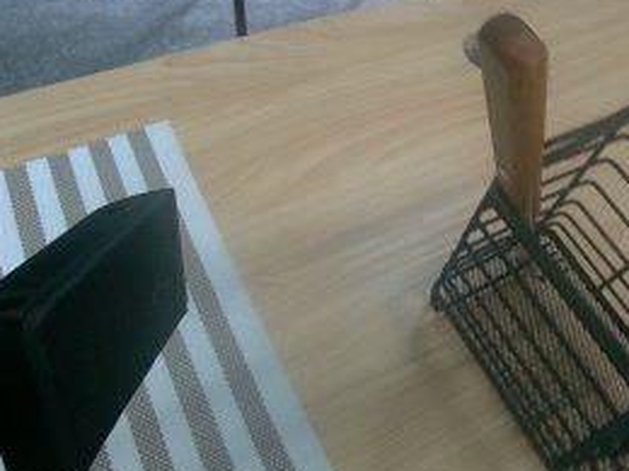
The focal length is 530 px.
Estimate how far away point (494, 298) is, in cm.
29.2
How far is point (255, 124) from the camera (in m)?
0.344
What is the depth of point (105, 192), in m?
0.299
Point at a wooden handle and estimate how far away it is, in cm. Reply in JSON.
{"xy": [511, 49], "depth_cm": 11.1}
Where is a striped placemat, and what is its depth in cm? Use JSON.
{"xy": [214, 428], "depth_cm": 23.9}
